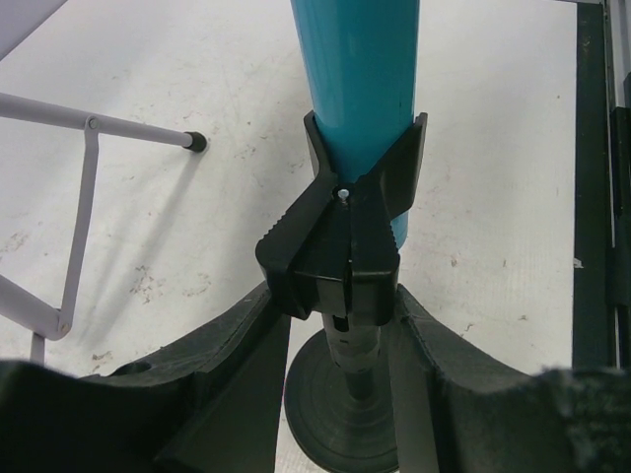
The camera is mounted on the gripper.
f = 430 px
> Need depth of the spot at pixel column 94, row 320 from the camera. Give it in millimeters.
365 mm
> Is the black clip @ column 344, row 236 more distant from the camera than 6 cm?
yes
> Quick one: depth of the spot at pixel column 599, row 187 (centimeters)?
38.2 cm
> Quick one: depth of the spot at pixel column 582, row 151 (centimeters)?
40.7 cm
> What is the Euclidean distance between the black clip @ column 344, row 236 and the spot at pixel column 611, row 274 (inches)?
13.0 in
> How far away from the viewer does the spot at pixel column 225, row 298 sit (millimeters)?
362 mm
